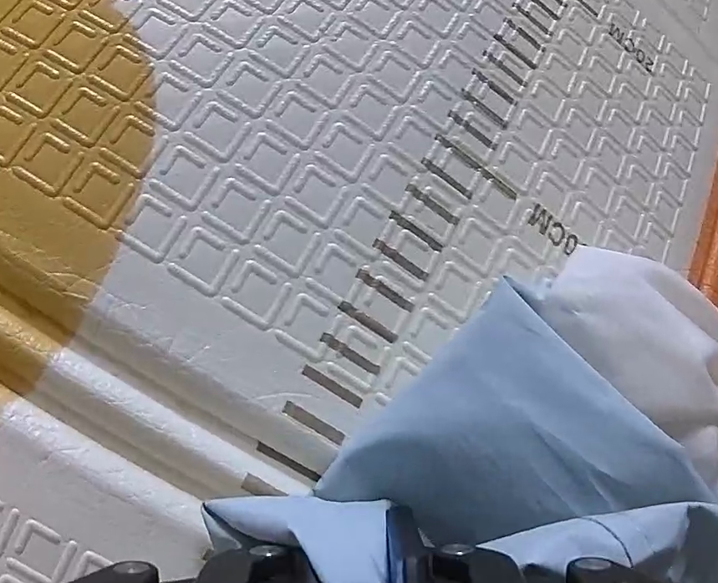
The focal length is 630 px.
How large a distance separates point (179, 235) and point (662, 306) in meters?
0.133

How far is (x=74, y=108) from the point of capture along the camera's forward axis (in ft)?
0.497

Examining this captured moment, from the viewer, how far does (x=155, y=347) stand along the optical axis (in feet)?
0.488

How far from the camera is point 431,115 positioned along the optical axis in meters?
0.191

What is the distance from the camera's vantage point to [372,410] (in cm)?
16.7

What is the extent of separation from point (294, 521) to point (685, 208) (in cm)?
20.9

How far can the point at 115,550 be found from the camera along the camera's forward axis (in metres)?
0.136

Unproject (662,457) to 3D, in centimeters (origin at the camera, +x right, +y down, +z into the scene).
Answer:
(7.8, 4.1, 14.3)

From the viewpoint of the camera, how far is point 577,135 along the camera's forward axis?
0.215 m

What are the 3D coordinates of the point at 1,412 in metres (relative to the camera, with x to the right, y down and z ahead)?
(-0.087, 0.027, 0.131)

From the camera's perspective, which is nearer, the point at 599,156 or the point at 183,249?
the point at 183,249

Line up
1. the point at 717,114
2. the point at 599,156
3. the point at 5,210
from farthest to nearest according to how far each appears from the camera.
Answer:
the point at 717,114 → the point at 599,156 → the point at 5,210

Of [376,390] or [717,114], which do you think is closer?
[376,390]

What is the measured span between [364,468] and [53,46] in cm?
14.2

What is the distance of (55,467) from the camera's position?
13.4 centimetres

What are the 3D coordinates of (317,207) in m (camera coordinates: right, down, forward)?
(-0.011, -0.023, 0.171)

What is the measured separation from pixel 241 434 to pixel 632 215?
16.3 centimetres

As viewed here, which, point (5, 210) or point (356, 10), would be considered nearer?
point (5, 210)

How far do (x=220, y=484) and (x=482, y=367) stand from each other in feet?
0.233

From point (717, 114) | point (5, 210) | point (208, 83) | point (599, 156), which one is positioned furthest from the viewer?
point (717, 114)

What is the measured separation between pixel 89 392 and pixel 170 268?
0.037 m

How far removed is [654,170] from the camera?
9.07 inches

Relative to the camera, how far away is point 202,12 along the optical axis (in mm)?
169
